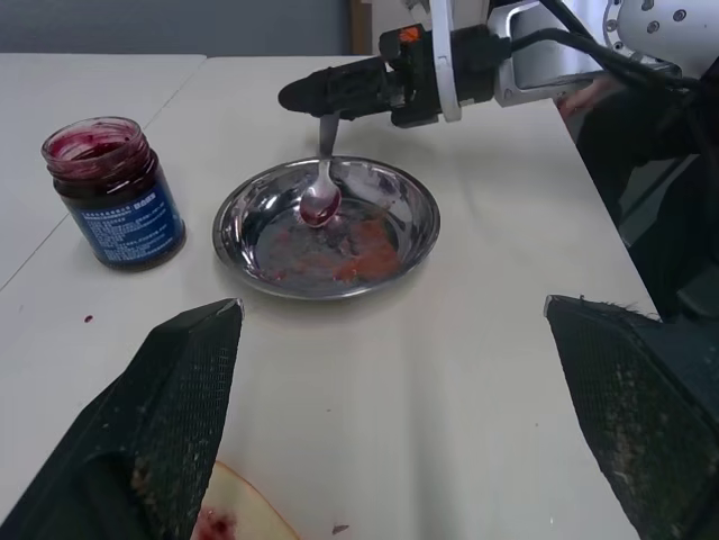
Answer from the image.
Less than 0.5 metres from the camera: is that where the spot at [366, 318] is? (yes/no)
yes
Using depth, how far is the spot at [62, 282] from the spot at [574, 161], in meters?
0.382 metres
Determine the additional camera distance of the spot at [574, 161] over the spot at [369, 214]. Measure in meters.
0.054 metres
